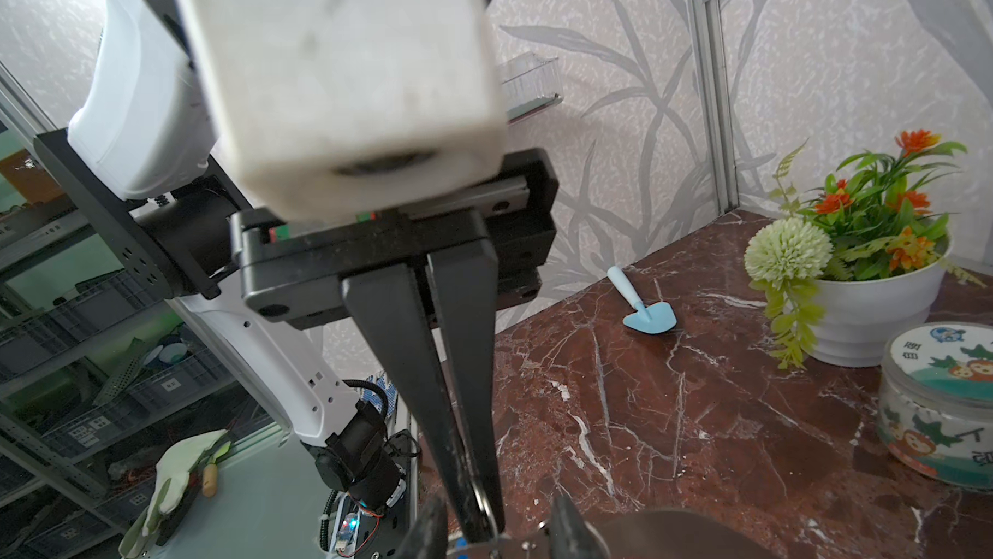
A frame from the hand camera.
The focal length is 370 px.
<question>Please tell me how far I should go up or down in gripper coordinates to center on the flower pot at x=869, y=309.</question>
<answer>down 68 mm</answer>
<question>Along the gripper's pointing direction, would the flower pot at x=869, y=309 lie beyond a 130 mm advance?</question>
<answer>yes</answer>
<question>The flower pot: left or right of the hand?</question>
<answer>right</answer>
